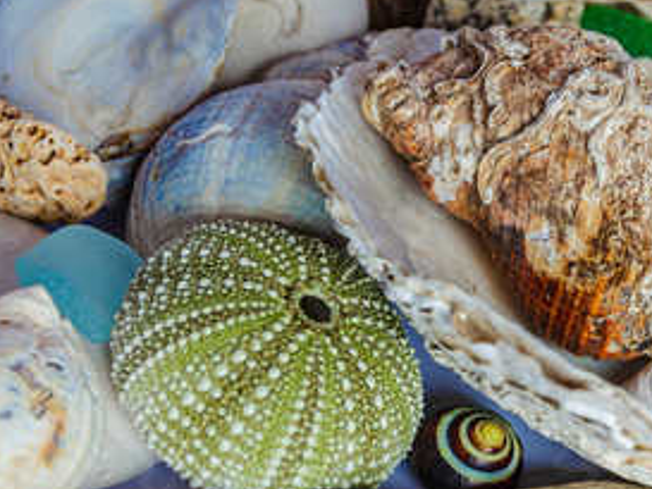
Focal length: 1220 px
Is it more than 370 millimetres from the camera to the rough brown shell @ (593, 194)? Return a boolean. False
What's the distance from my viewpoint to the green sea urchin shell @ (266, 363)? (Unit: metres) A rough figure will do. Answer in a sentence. The green sea urchin shell @ (266, 363) has a depth from the camera of 0.15 metres.
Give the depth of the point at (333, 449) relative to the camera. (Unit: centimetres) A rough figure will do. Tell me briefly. The point at (333, 449) sits 16 centimetres from the camera.
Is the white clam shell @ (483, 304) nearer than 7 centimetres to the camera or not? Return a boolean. False
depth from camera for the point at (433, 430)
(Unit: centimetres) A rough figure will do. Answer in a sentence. Looking through the camera, the point at (433, 430) is about 17 centimetres away.
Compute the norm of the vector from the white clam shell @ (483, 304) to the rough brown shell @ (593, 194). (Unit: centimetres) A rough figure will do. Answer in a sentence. The white clam shell @ (483, 304) and the rough brown shell @ (593, 194) are 2 centimetres apart.
